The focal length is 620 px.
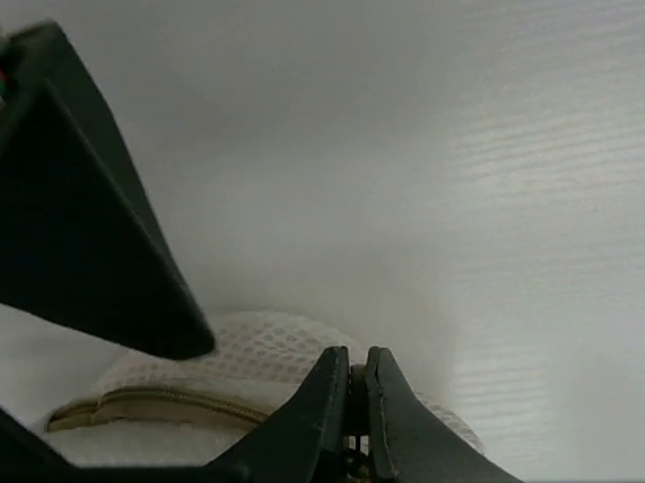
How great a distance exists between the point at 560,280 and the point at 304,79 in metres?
0.121

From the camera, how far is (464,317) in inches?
9.32

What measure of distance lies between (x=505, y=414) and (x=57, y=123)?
0.653 feet

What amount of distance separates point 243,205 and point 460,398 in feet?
0.382

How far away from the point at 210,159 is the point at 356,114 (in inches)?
2.25

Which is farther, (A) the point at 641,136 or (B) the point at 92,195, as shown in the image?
(A) the point at 641,136

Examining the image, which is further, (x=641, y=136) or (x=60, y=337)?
(x=60, y=337)

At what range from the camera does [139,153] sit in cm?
23.7

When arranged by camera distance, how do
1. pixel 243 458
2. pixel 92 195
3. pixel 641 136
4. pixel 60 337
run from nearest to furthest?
pixel 243 458 → pixel 92 195 → pixel 641 136 → pixel 60 337

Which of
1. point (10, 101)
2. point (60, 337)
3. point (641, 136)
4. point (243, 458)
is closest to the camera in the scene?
point (243, 458)

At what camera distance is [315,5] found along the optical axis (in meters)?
0.217

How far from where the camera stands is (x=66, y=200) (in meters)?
0.133

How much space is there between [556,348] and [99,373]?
18.8 centimetres

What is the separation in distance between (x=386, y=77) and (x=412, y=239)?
59 millimetres

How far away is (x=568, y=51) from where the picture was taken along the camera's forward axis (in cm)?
21.0

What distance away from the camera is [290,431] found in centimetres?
9.1

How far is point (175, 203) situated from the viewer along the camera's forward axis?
24.0 cm

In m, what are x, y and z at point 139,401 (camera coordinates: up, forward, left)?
(-0.041, 0.155, 0.046)

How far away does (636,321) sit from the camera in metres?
0.229

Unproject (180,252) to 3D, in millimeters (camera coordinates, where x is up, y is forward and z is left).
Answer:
(-5, 244, 56)

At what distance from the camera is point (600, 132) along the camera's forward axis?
215 mm

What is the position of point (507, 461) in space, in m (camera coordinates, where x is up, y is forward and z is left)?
(-0.093, 0.250, -0.078)
